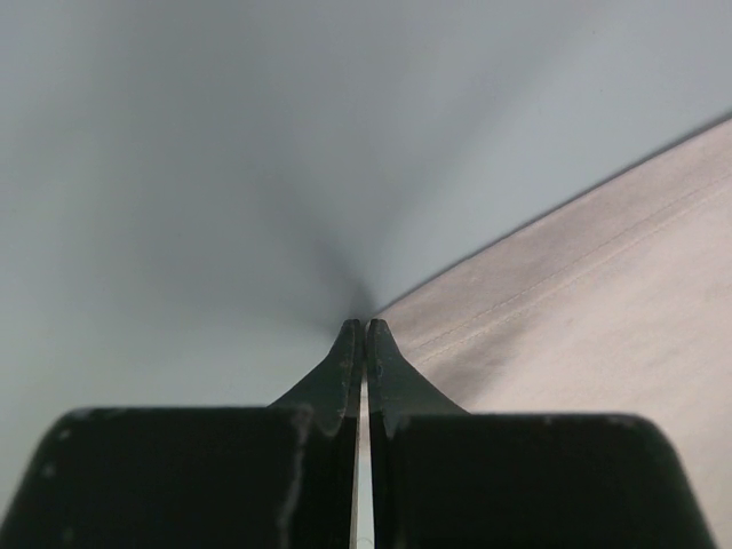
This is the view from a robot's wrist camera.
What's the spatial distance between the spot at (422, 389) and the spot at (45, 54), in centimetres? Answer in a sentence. The segment joining the spot at (422, 389) and the spot at (45, 54) has a length of 11.1 cm.
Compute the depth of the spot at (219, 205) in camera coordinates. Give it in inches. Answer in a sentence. The range from the camera to the spot at (219, 205) is 4.9 in.
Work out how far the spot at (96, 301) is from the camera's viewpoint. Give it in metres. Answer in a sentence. The distance between the lens and the spot at (96, 301) is 0.127 m.
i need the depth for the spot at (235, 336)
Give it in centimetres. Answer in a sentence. The camera sees the spot at (235, 336) at a depth of 14.3 cm.
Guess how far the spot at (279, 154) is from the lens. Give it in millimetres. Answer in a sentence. The z-distance from the camera to the spot at (279, 154) is 122 mm.
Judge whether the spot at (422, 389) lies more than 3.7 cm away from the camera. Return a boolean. true
